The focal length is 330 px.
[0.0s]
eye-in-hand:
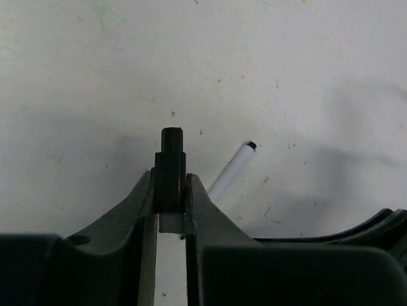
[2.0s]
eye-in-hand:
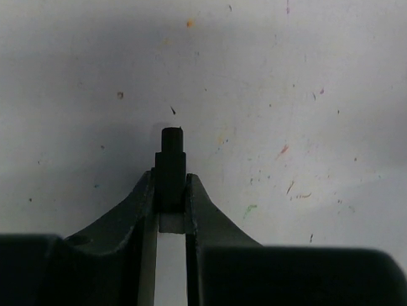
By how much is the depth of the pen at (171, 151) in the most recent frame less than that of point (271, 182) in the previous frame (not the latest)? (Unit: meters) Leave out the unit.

0.150

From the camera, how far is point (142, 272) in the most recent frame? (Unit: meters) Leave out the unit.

0.089

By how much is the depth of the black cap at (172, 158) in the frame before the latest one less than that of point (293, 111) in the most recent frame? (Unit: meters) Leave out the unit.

0.064

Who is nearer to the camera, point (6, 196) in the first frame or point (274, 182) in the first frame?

point (6, 196) in the first frame

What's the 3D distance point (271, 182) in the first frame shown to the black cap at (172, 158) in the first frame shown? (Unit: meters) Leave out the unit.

0.168

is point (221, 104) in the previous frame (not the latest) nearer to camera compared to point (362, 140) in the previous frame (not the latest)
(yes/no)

yes

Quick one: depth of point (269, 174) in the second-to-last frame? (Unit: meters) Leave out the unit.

0.274

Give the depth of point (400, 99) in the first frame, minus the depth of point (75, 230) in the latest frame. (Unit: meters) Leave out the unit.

0.240

